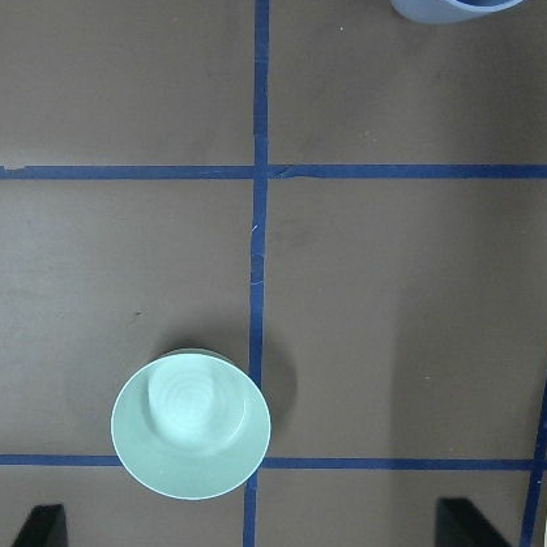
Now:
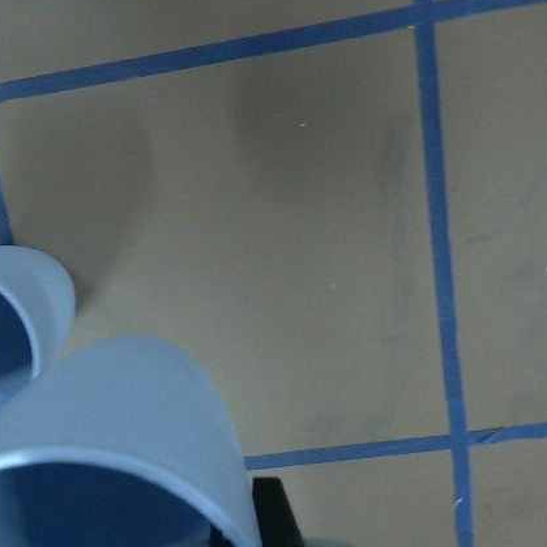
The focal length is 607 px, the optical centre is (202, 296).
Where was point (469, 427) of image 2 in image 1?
[269, 161]
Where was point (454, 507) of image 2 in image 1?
[251, 232]
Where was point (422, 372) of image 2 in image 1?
[237, 106]
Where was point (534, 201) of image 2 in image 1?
out of view
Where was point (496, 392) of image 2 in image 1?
[293, 132]
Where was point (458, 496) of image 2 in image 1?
[255, 224]
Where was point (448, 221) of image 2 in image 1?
out of view
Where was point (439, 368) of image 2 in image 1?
[251, 105]
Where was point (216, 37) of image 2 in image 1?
out of view
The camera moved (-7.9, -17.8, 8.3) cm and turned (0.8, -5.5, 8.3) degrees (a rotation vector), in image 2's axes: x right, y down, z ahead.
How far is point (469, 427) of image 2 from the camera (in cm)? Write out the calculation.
Same point in image 1: (269, 161)
Lens distortion: small
Corrected for the turn = (269, 161) rotated by (-0.8, 5.5, -8.3) degrees = (308, 155)
Parallax in y = 155 - 427 = -272 px
Pixels from centre = 155 - 296 = -141 px
Depth = (focal length × move down - pixels from centre × move ahead) / parallax = (607 × (-17.8) - (-141) × 8.3) / (-272) = (-10804.6 - (-1170.3)) / (-272) = -9634.3 / (-272) = 35.4 cm
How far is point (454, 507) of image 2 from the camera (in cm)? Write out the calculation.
Same point in image 1: (251, 232)
Lens distortion: small
Corrected for the turn = (251, 232) rotated by (-0.8, 5.5, -8.3) degrees = (301, 229)
Parallax in y = 229 - 507 = -278 px
Pixels from centre = 229 - 296 = -67 px
Depth = (focal length × move down - pixels from centre × move ahead) / parallax = (607 × (-17.8) - (-67) × 8.3) / (-278) = (-10804.6 - (-556.1)) / (-278) = -10248.5 / (-278) = 36.9 cm
